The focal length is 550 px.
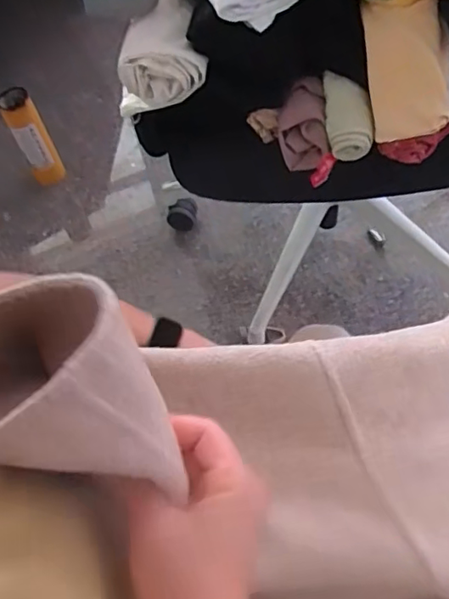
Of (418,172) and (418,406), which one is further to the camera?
(418,172)

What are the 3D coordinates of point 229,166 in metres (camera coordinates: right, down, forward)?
(0.007, -0.169, 0.722)

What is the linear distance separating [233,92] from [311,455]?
477 millimetres

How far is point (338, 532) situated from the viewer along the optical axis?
32.7 centimetres

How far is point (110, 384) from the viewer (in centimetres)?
23.3

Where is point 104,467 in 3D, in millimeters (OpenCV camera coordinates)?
(-53, 74, 240)

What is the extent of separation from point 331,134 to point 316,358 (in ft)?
1.269

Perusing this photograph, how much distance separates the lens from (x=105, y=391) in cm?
23.1

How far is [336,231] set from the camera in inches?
47.85

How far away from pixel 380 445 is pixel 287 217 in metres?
0.958

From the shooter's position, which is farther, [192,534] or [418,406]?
[418,406]

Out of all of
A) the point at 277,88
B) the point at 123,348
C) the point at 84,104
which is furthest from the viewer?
the point at 84,104

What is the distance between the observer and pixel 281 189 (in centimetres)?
73.0

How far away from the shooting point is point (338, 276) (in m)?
1.128

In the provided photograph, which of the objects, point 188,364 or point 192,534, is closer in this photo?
point 192,534

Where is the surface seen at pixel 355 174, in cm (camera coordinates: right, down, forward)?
(16.2, -15.4, 69.7)

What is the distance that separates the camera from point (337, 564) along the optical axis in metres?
0.323

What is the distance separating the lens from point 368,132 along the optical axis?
2.118 feet

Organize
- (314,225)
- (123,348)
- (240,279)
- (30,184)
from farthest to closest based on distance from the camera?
(30,184)
(240,279)
(314,225)
(123,348)

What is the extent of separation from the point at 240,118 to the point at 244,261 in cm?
49.8

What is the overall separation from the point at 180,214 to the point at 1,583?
1059 millimetres

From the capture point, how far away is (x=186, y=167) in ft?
2.386

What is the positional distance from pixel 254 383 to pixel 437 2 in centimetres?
49.4
